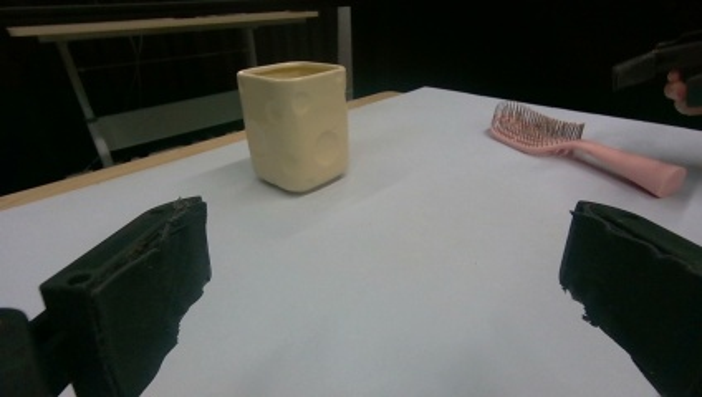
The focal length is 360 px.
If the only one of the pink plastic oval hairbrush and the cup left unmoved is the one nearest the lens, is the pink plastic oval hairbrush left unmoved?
no
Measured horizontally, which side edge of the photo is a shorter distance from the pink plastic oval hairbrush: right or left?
right
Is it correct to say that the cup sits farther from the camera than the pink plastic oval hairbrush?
no
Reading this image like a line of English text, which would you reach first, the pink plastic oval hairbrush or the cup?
the cup
